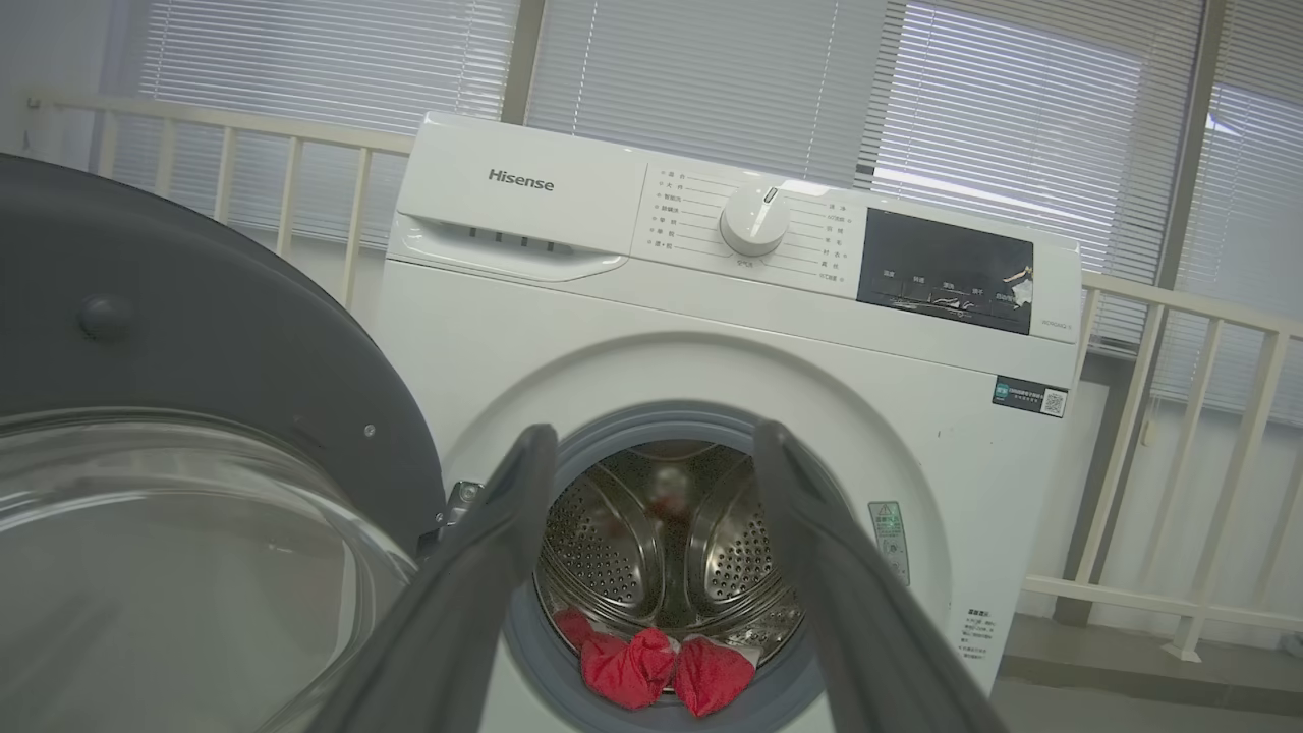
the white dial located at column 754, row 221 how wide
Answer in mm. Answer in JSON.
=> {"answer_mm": 56}
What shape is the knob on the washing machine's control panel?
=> round
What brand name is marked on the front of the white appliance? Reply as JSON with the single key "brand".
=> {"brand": "Hisense"}
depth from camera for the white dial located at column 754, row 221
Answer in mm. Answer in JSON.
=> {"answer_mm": 399}
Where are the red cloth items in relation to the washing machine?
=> The red cloth items are inside the washing machine, at the bottom of its opening.
